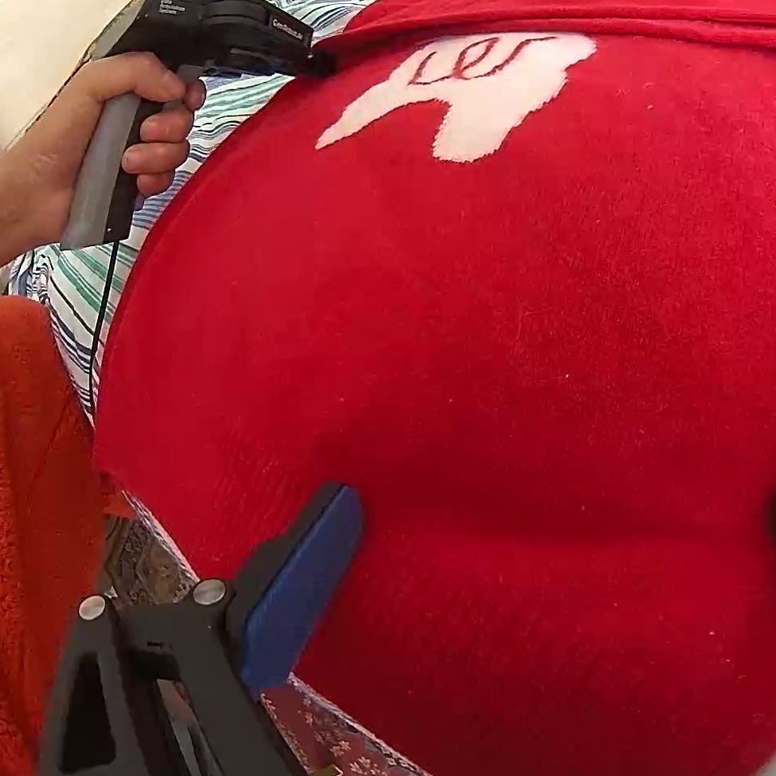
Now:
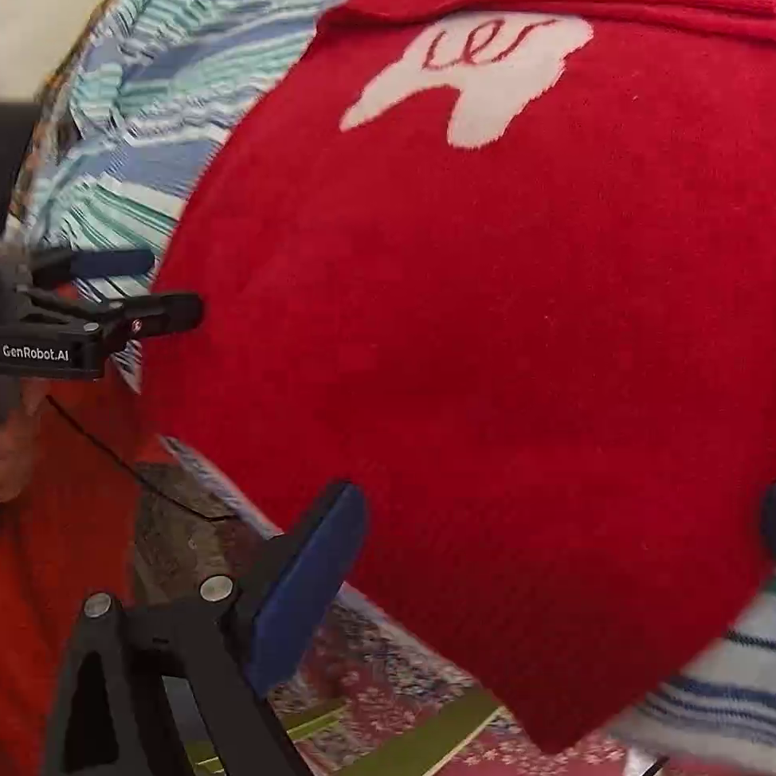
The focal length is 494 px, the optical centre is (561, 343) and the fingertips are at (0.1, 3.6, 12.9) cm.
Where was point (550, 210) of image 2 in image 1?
[557, 227]
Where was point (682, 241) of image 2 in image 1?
[712, 259]
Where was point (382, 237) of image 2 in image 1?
[355, 262]
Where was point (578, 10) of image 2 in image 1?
[577, 27]
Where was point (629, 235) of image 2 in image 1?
[654, 254]
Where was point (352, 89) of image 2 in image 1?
[332, 110]
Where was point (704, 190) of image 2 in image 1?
[734, 202]
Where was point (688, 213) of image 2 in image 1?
[717, 227]
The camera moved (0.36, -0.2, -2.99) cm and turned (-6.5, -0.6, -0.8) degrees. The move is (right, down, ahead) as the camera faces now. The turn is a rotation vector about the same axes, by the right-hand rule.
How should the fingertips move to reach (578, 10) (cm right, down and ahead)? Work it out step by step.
Same point in image 1: (577, 27)
Lens distortion: too large to triangulate
Estimated depth ~ 21.2 cm
Right of the camera ~ 0.9 cm
Down from the camera ~ -17.2 cm
From the fingertips = (right, down, depth) - fingertips = (0.9, -17.2, 21.2) - (0.1, 3.6, 12.9) = (0.8, -20.8, 8.3) cm
Is that point where the fingertips would close? no
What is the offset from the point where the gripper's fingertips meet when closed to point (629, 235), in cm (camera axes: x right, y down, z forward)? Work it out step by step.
Same point in image 1: (654, 254)
Lens distortion: small
Without the rotation = (654, 254) rotated by (6.5, 0.6, 0.8) degrees = (664, 196)
Disparity in y = 196 - 235 = -39 px
Pixels from centre = 196 - 343 = -147 px
Depth = (focal length * move down - pixels from centre * move ahead) / disparity = (494 * (-0.2) - (-147) * (-2.99)) / (-39) = (-98.8 - 439.53) / (-39) = -538.33 / (-39) = 13.8 cm
Right of the camera = (x - centre x) * depth / focal length = (629 - 561) * 13.8 / 494 = 1.9 cm
Down from the camera = (y - centre y) * depth / focal length = (235 - 343) * 13.8 / 494 = -3.0 cm
From the fingertips = (right, down, depth) - fingertips = (1.9, -3.0, 13.8) - (0.1, 3.6, 12.9) = (1.8, -6.6, 0.9) cm
Is that point where the fingertips would close? no
